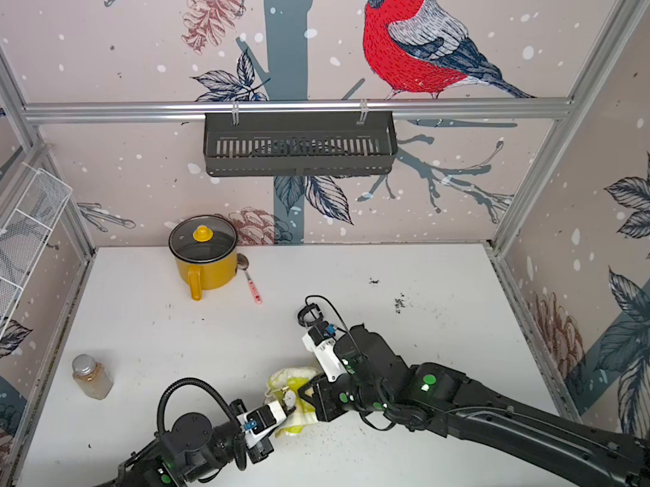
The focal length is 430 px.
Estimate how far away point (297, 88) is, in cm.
93.9
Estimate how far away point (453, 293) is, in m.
1.130
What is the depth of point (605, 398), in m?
0.870
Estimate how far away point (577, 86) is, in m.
0.908
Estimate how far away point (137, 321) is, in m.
1.086
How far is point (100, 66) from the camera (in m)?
0.899
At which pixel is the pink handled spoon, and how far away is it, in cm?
(243, 261), 118.5 cm
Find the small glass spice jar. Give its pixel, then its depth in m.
(91, 375), 0.881 m
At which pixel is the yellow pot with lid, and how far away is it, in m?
(204, 255), 1.050 m
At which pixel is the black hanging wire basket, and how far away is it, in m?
(362, 142), 0.953 m
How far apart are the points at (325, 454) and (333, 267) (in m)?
0.510
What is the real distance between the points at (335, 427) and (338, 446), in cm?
3.9
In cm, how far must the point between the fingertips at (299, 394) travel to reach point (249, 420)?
16.1
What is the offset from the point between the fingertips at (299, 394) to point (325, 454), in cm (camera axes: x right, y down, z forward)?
5.9, 14.6, 10.2
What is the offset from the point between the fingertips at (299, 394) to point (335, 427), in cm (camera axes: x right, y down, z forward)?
8.4, 10.3, 13.4
